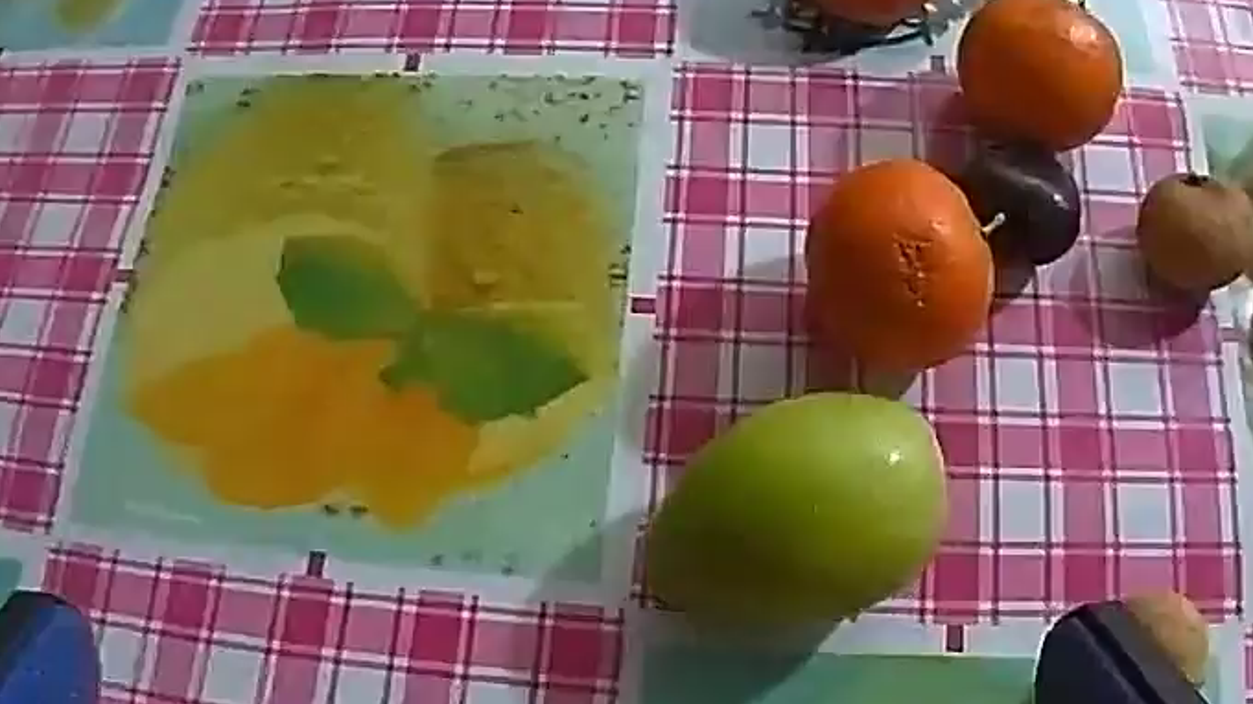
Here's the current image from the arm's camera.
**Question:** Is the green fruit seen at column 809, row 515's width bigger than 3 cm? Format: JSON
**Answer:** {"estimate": true}

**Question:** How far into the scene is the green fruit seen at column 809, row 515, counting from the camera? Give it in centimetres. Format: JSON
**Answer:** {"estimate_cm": 17.3}

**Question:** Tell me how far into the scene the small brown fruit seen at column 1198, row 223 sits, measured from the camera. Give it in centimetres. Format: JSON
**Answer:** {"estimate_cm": 20.0}

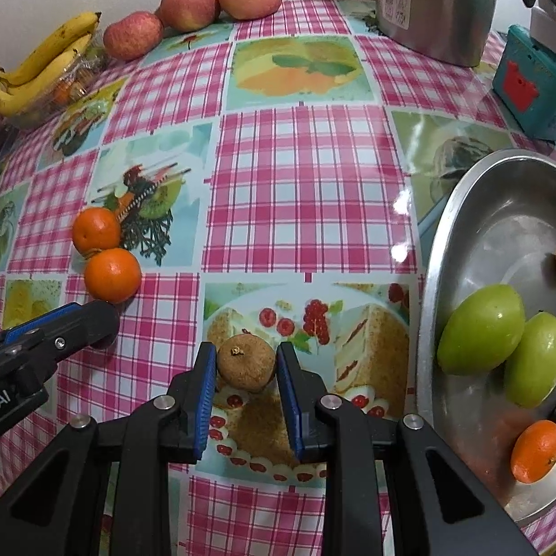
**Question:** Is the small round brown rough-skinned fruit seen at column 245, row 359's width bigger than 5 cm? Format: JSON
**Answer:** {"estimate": false}

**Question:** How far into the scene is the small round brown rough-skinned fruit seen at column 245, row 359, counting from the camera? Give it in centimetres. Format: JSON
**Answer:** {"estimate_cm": 10.9}

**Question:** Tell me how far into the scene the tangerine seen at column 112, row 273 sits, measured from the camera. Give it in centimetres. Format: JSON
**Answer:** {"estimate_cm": 14.1}

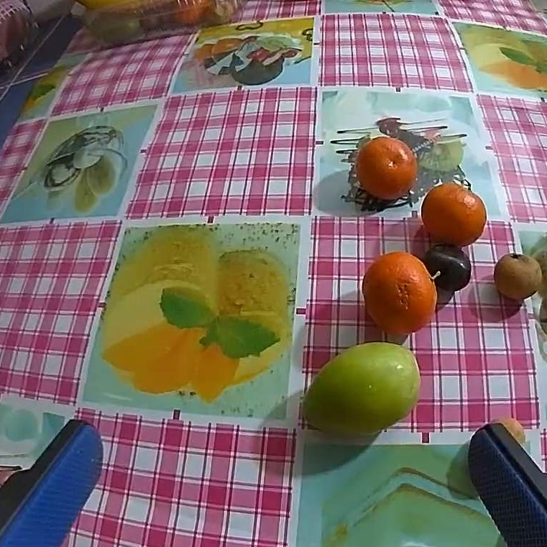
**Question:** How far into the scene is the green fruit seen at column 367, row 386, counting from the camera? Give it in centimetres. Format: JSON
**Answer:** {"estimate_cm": 17.4}

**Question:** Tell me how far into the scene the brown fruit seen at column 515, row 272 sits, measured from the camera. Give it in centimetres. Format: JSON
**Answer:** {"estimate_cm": 20.2}

